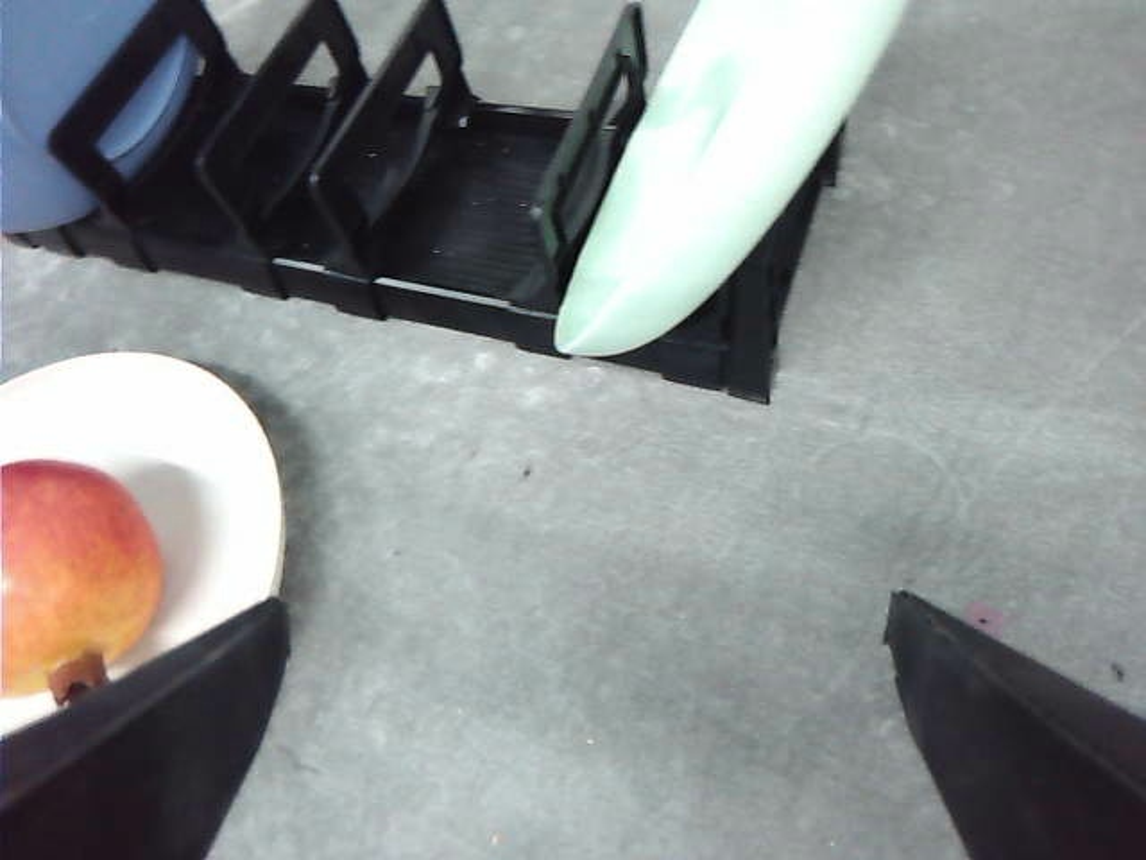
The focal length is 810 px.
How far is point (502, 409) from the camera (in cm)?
31.5
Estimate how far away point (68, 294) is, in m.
0.40
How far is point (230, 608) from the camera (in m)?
0.30
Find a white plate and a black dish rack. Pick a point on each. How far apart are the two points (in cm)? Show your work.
White plate: pixel (156, 421), depth ~ 34.4 cm
Black dish rack: pixel (439, 206), depth ~ 36.6 cm
Difference across the image ~ 15.1 cm
Depth difference = 36.6 - 34.4 = 2.2 cm
Straight-line distance = sqrt(difference across the image**2 + depth difference**2) = sqrt(15.1**2 + 2.2**2) = 15.3 cm
